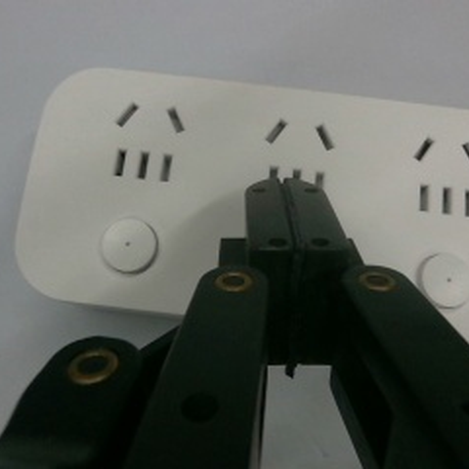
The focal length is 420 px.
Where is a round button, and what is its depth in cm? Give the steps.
Pixel: (129, 239)
Opposite edges: (102, 246), (157, 246)
Apparent size = 157 - 102 = 55 px
True size ≈ 1.4 cm
Depth = focal length × true size / apparent size = 420 × 1.4 / 55 = 10.7 cm
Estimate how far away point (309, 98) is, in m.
0.123
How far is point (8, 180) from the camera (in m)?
0.147
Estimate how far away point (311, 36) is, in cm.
16.1
